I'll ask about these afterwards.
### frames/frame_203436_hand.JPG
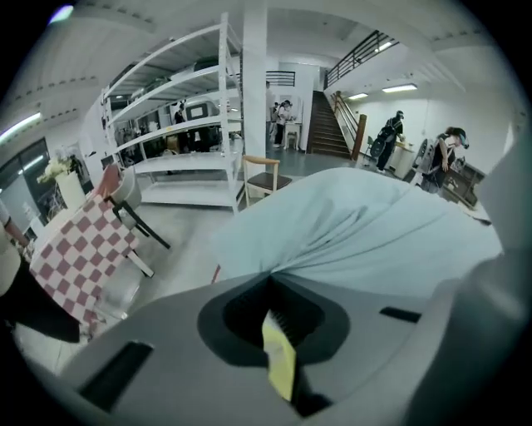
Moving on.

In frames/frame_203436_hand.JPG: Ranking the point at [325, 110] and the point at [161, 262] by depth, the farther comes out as the point at [325, 110].
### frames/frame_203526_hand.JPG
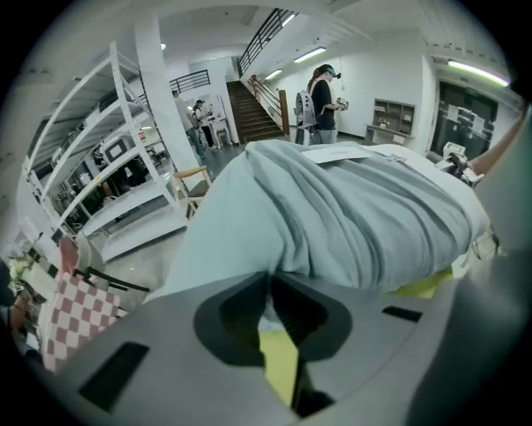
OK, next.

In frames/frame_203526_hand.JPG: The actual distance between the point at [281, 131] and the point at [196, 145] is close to 8.3 feet.
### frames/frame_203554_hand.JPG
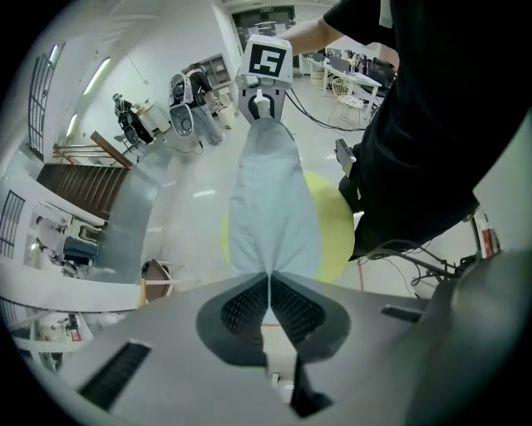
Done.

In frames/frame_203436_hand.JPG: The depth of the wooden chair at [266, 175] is 4.6 feet.
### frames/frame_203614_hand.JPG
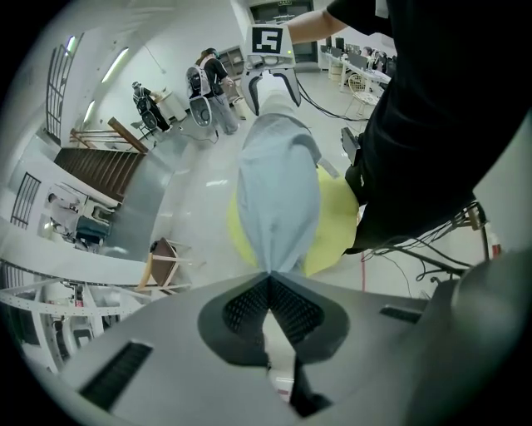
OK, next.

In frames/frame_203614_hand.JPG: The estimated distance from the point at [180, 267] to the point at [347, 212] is 6.0 feet.
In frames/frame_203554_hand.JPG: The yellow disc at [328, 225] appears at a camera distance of 1.7 feet.
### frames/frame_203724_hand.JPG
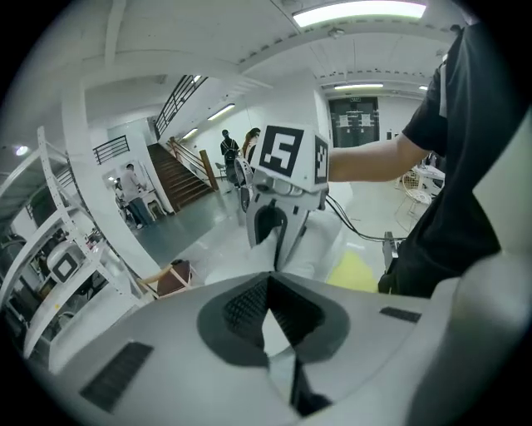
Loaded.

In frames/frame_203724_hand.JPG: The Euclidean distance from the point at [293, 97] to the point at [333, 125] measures 9.0 feet.
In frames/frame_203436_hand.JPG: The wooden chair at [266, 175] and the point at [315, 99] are 18.8 feet apart.
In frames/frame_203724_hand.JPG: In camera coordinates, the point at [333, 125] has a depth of 13.5 feet.
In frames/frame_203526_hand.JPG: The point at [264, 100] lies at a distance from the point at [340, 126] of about 9.9 feet.
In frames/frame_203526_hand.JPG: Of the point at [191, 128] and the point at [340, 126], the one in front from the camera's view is the point at [191, 128].
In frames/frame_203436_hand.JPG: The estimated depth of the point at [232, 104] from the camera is 16.6 feet.
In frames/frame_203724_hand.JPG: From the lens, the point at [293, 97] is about 7.8 feet away.
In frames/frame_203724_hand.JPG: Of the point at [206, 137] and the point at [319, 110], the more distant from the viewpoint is the point at [206, 137].
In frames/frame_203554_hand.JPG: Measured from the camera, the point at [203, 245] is 4.4 feet away.
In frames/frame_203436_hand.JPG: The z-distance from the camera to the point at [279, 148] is 12.3 feet.
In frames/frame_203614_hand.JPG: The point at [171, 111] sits 7.4 feet from the camera.
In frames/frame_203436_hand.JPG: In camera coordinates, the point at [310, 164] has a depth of 7.5 feet.
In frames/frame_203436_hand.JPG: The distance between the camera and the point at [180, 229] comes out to 4.1 feet.
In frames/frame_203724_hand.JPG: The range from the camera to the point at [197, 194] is 11.8 feet.
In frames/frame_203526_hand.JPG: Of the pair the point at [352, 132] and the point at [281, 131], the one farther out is the point at [281, 131].
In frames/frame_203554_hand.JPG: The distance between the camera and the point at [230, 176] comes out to 5.5 feet.
